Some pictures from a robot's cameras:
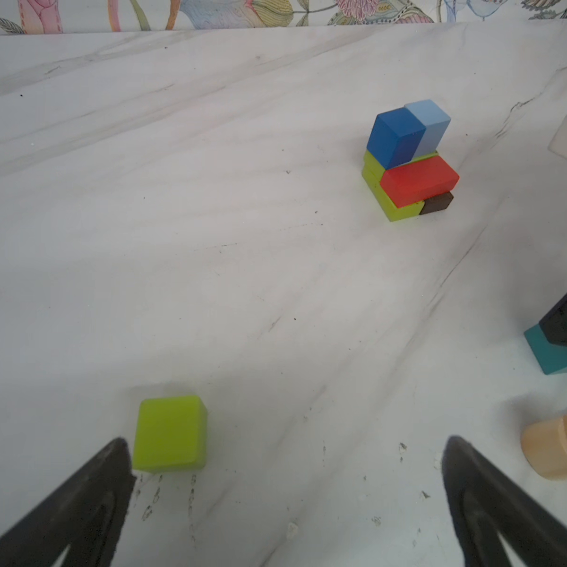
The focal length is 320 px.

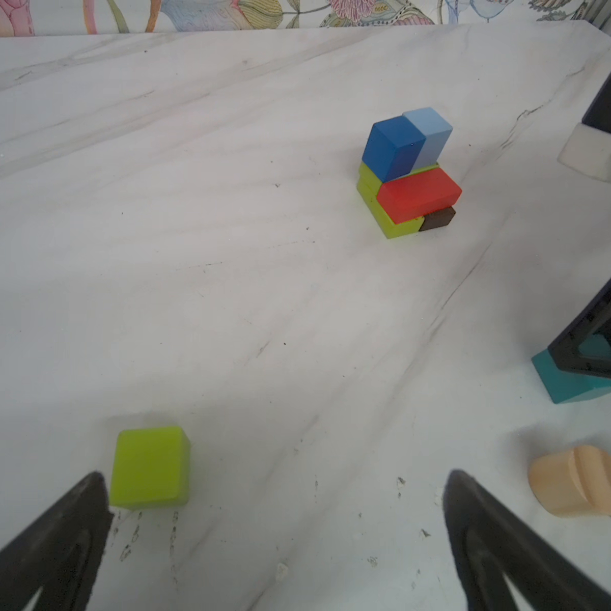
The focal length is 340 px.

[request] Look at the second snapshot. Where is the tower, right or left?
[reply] right
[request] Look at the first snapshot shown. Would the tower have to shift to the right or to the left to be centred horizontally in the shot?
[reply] left
